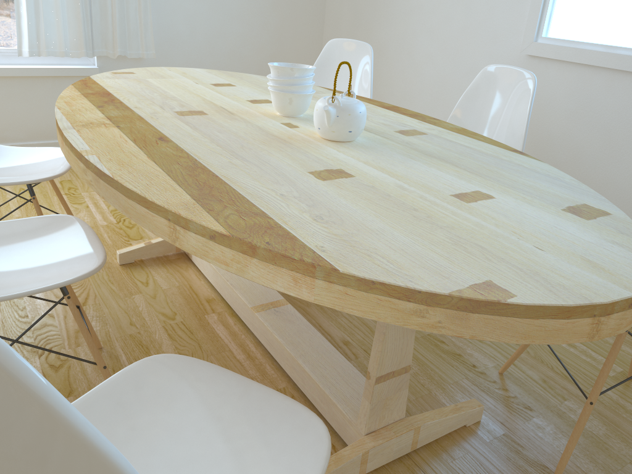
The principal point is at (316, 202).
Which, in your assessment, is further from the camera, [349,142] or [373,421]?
[349,142]

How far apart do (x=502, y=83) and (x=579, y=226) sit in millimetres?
1228

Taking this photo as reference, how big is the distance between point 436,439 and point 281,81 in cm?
112

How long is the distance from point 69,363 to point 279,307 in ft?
2.19

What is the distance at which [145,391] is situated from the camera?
91 centimetres

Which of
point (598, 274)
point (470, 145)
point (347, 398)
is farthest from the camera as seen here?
point (470, 145)

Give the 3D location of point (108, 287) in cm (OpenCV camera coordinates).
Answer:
(-78, 32, 206)

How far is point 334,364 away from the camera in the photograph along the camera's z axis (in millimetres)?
1596

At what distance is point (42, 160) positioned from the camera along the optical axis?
1963 mm

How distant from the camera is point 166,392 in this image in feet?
2.99

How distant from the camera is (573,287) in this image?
0.81m

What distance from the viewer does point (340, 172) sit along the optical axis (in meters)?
1.24

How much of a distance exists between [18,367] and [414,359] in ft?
5.26

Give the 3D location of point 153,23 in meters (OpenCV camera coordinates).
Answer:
(-1.06, -1.17, 3.57)

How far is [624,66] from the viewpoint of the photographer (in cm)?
234

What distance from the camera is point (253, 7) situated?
3.89 meters

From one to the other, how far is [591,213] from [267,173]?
68 cm

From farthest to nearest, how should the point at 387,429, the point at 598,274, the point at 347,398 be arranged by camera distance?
the point at 347,398 → the point at 387,429 → the point at 598,274

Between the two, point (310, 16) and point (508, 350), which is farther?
point (310, 16)

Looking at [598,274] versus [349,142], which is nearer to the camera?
[598,274]

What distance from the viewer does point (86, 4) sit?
3.21 m

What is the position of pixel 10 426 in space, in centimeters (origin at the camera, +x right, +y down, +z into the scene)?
(-22, 16, 39)

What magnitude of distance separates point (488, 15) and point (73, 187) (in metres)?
2.44
